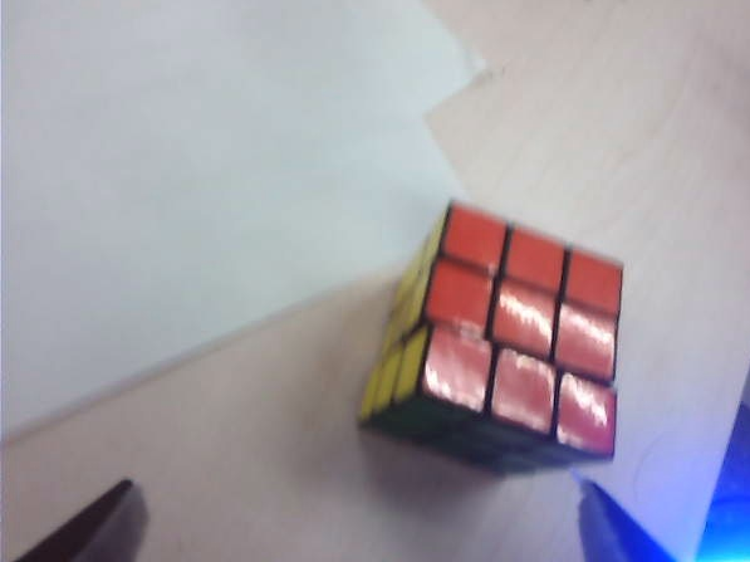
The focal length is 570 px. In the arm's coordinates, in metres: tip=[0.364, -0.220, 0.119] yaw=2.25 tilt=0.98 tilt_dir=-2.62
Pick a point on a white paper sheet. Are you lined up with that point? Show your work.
White paper sheet: at (221, 154)
Spot straight below the gripper: (311, 513)
Offset right in the image ≈ -0.044 m
Offset up in the image ≈ 0.118 m
Image right, in the arm's axes = (cos(yaw), sin(yaw)) = (cos(2.25), sin(2.25)) = (-0.628, 0.778)
Image up, in the arm's axes = (-sin(yaw), cos(yaw)) = (-0.778, -0.628)
Move = offset right × image right + offset up × image up = -0.044 × (-0.628, 0.778) + 0.118 × (-0.778, -0.628) = (-0.064, -0.108) m
Target = tip + move = (0.364, -0.220) + (-0.064, -0.108) = (0.300, -0.328) m
Length of the move = √((-0.064)² + (-0.108)²) = 0.126 m
Lined up (within 0.02 m)? 0.126 ≥ 0.02, so no
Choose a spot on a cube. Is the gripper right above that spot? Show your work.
Cube: at (493, 374)
Spot straight below the gripper: (311, 513)
Offset right in the image ≈ 0.038 m
Offset up in the image ≈ 0.031 m
Image right, in the arm's axes = (cos(yaw), sin(yaw)) = (cos(2.25), sin(2.25)) = (-0.628, 0.778)
Image up, in the arm's axes = (-sin(yaw), cos(yaw)) = (-0.778, -0.628)
Move = offset right × image right + offset up × image up = 0.038 × (-0.628, 0.778) + 0.031 × (-0.778, -0.628) = (-0.048, 0.010) m
Target = tip + move = (0.364, -0.220) + (-0.048, 0.010) = (0.316, -0.210) m
Length of the move = √((-0.048)² + 0.010²) = 0.049 m
Lined up (within 0.02 m)? 0.049 ≥ 0.02, so no
